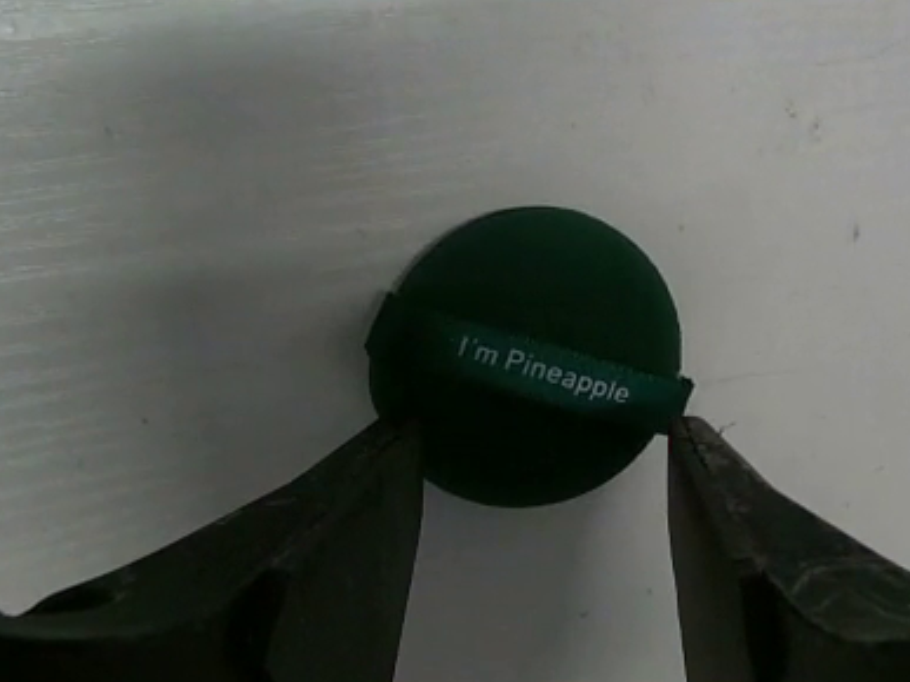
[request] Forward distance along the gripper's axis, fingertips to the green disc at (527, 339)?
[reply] Along where the gripper points, the separation between its tips and the green disc at (527, 339) is 1.0 centimeters.
